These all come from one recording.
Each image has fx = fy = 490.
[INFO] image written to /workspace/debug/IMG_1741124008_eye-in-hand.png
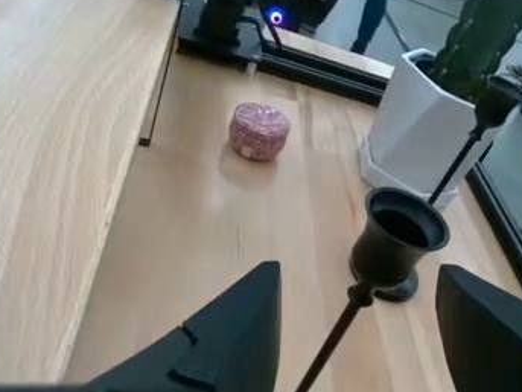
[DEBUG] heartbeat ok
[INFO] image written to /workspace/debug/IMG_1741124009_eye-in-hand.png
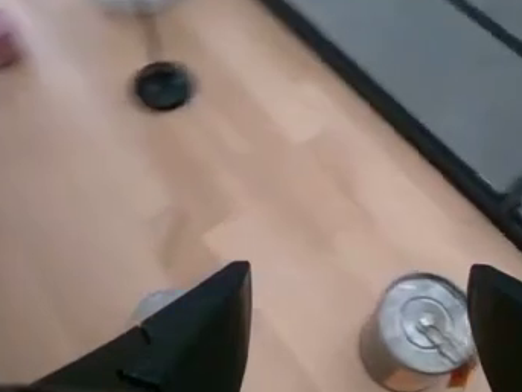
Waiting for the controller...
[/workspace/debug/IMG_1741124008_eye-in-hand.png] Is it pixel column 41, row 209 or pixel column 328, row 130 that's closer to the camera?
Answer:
Pixel column 41, row 209, by the look of it.
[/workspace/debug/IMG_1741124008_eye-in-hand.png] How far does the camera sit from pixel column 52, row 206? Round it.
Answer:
20 centimeters or so.
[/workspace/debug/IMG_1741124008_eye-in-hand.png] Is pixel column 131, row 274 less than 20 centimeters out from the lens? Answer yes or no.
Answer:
No.
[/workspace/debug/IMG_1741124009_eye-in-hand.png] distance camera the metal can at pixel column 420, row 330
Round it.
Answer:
I'd estimate 35 centimeters.
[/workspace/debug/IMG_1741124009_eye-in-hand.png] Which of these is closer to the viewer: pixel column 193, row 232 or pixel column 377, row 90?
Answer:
Pixel column 193, row 232 is closer.
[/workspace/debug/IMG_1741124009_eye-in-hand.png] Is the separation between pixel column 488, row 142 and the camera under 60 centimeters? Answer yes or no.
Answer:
No.
